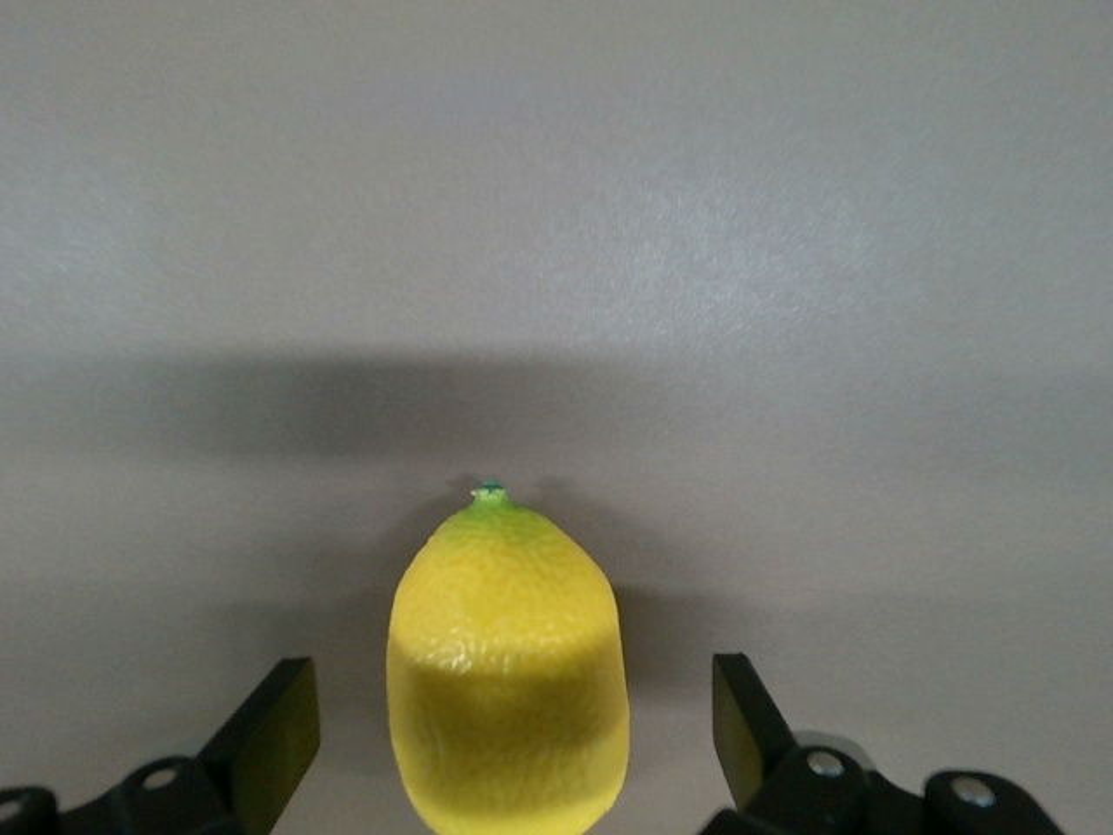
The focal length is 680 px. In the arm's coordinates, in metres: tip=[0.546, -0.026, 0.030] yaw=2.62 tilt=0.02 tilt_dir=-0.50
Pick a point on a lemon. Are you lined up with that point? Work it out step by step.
Lemon: at (508, 703)
Going straight down, the gripper lands at: (516, 665)
Error right in the image ≈ 0.000 m
Error up in the image ≈ 0.002 m
Image right, in the arm's axes = (cos(yaw), sin(yaw)) = (cos(2.62), sin(2.62)) = (-0.867, 0.498)
Image up, in the arm's axes = (-sin(yaw), cos(yaw)) = (-0.498, -0.867)
Move = error right × image right + error up × image up = 0.000 × (-0.867, 0.498) + 0.002 × (-0.498, -0.867) = (-0.001, -0.002) m
Target = tip + move = (0.546, -0.026) + (-0.001, -0.002) = (0.545, -0.028) m
Length of the move = √((-0.001)² + (-0.002)²) = 0.002 m
Lined up (within 0.02 m)? 0.002 < 0.02, so yes
